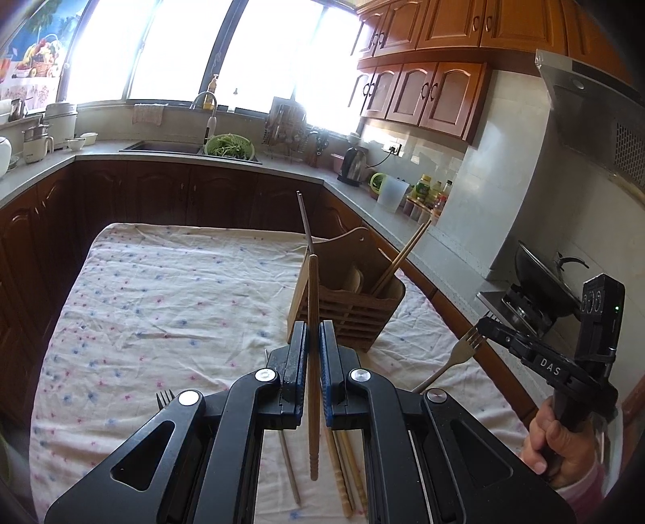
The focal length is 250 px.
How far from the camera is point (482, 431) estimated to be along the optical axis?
0.045 meters

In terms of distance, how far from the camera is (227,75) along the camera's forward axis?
137.5 centimetres

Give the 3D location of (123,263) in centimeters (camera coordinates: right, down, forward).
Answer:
(-36.7, -0.2, 38.9)

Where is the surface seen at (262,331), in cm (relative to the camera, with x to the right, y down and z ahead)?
(-7.6, 10.6, 37.9)

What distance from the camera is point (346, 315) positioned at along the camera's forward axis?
35.3 cm

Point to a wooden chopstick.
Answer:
(313, 362)

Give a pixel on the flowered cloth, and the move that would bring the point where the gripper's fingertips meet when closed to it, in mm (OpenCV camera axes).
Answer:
(161, 290), offset (-256, 10, 244)

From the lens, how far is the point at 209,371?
0.936 ft

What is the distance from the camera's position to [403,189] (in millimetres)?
1113

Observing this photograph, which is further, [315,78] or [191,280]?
[315,78]

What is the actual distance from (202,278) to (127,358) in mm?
217

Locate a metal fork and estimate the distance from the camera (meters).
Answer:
[460,354], 0.214 meters

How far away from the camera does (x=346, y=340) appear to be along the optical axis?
38.5cm

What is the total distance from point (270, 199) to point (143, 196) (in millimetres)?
698

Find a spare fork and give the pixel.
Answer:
[165, 398]

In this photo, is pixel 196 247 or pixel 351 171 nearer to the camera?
pixel 196 247

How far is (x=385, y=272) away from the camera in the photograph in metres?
0.386

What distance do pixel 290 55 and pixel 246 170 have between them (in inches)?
46.79

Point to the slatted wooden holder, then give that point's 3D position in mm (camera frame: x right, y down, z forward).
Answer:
(354, 298), at (61, 46, 337)

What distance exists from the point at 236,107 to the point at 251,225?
956 millimetres

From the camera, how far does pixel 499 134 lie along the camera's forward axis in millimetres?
679

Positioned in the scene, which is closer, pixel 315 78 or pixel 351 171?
pixel 351 171
